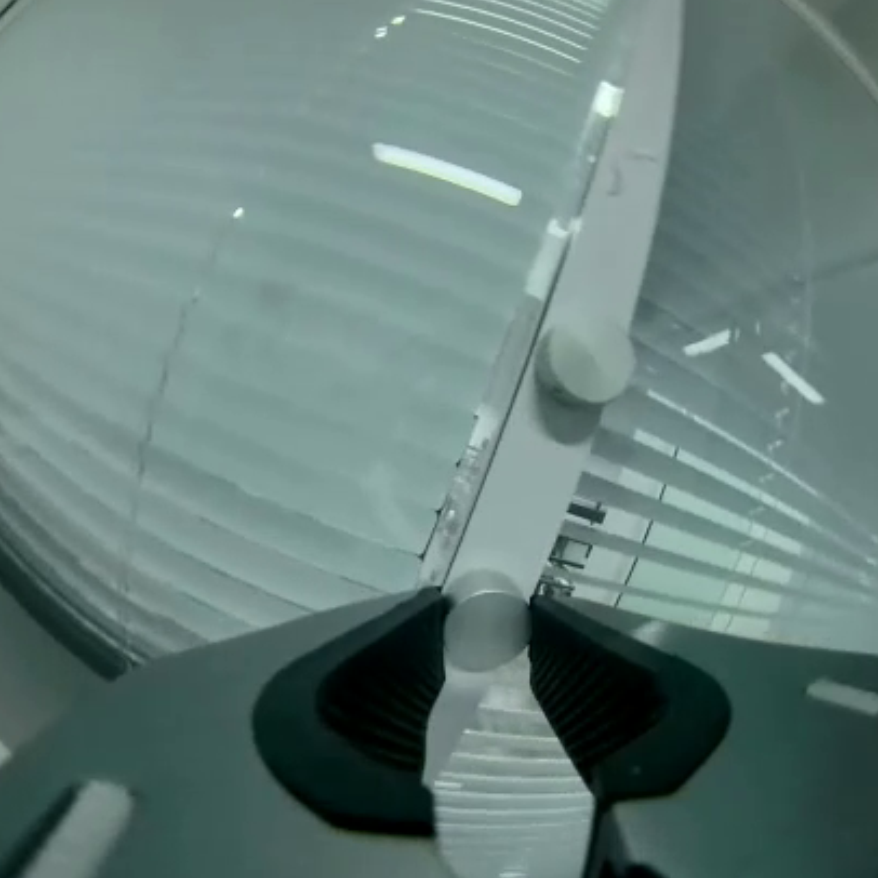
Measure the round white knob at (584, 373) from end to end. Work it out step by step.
Physical span ≈ 2.6 cm
Endpoints: (582, 403), (589, 319)
Span in pixels = √((589 - 582)² + (403 - 319)²) = 84 px
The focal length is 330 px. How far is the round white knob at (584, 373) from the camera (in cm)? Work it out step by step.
Depth = focal length × physical span / span in pixels = 330 × 2.6 / 84 = 10.2 cm
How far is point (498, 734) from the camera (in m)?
0.130
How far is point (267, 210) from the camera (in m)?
0.105
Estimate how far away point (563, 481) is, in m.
0.111
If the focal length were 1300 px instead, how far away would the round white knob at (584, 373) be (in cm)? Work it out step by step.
Depth = focal length × physical span / span in pixels = 1300 × 2.6 / 84 = 40.2 cm
